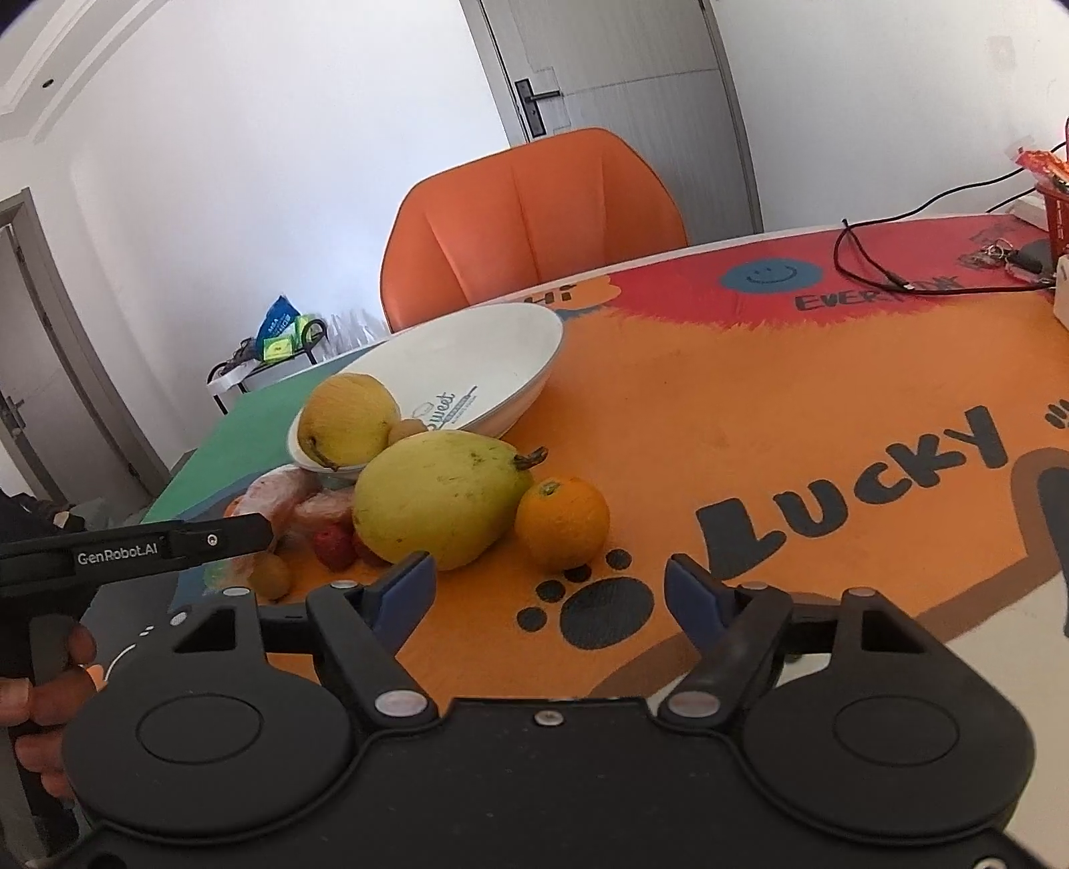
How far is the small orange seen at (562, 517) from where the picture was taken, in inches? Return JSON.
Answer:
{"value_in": 7.4}
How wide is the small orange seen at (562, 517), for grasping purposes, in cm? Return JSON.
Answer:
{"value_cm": 3.6}
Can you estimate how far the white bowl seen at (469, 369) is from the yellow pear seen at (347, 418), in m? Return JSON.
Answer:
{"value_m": 0.127}
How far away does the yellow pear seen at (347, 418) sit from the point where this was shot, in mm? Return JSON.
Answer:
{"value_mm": 267}
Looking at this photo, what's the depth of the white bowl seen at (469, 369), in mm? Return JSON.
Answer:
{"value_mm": 373}
